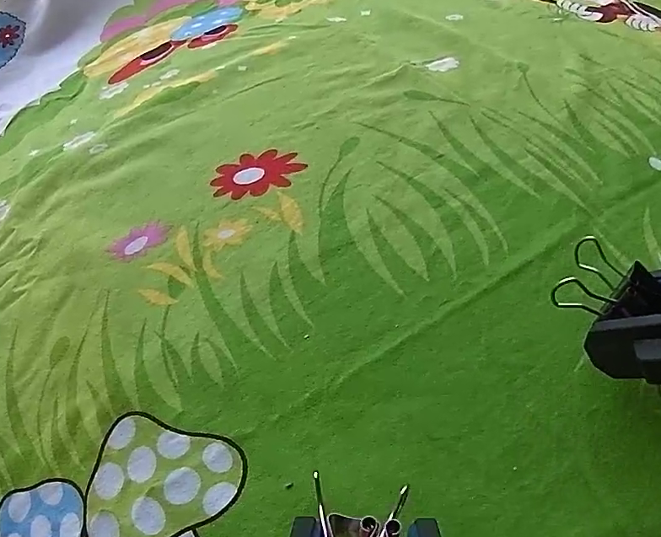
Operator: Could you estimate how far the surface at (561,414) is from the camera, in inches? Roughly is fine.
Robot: 6 in
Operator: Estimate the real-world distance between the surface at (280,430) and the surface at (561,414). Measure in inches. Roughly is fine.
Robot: 3 in
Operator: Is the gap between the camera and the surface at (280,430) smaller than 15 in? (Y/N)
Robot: Y
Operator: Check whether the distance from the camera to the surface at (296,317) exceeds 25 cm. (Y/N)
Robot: N
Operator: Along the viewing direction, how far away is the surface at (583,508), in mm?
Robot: 127 mm
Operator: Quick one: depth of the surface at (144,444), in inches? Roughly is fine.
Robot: 6 in
